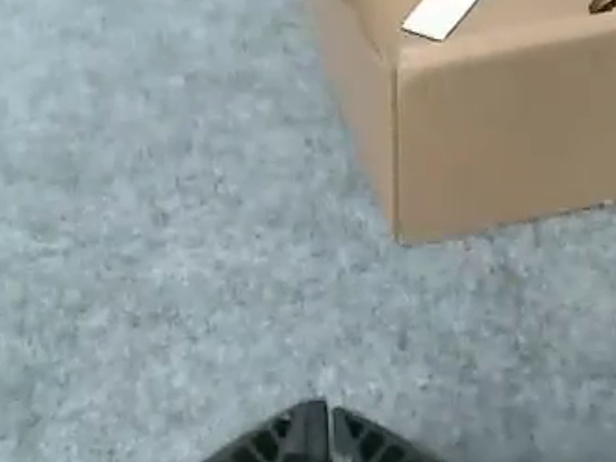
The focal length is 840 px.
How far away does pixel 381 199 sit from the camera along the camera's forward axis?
253mm

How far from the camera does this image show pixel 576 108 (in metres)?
0.218

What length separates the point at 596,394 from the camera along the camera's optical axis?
21.0 centimetres

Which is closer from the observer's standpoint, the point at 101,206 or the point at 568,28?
the point at 568,28

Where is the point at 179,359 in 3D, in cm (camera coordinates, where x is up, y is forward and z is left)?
(-3.5, 22.8, 3.5)

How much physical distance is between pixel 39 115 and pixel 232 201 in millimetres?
80

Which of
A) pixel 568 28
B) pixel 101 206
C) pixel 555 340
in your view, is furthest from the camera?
pixel 101 206

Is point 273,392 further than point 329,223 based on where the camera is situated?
No

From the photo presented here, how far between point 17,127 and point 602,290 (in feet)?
0.651

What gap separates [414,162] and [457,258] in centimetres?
3.7

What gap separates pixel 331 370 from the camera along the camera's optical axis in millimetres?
222

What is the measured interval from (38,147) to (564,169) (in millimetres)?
170

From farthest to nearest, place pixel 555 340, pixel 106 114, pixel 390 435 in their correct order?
pixel 106 114 > pixel 555 340 > pixel 390 435

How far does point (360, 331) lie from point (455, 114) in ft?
0.210

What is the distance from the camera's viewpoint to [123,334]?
9.25 inches

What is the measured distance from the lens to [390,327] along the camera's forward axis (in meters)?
0.229

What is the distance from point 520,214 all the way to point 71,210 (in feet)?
0.452

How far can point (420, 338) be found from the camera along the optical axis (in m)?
0.226

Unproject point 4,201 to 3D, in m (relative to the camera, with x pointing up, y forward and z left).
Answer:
(0.009, 0.272, 0.094)

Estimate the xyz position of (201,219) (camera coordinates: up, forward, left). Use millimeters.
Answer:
(3, 261, 33)

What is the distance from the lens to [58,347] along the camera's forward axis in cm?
23.4

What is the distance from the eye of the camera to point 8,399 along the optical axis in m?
0.224

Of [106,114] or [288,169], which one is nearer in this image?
[288,169]
